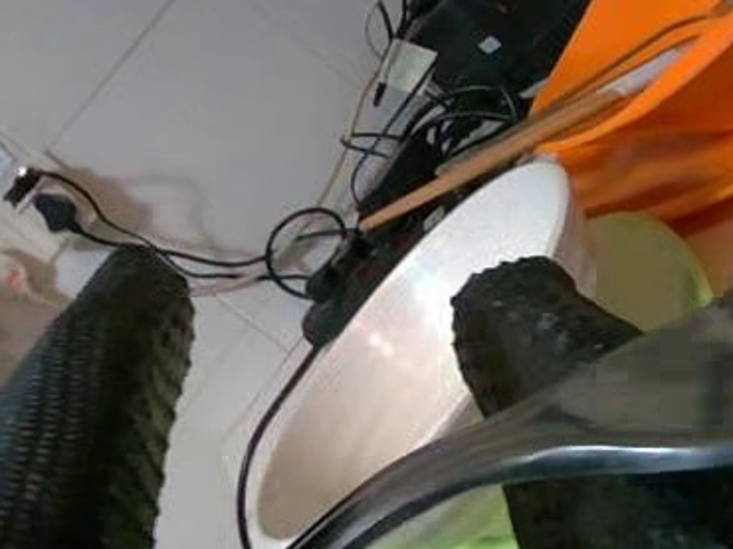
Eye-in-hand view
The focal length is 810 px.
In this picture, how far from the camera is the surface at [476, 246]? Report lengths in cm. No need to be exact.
32cm.
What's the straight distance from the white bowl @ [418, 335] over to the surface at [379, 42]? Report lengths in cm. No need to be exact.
56cm.
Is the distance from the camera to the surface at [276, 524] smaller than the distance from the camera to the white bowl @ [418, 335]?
Yes.
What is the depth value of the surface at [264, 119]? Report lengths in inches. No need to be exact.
32in.
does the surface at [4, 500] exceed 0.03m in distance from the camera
Yes.
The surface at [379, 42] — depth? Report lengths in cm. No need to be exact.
84cm.
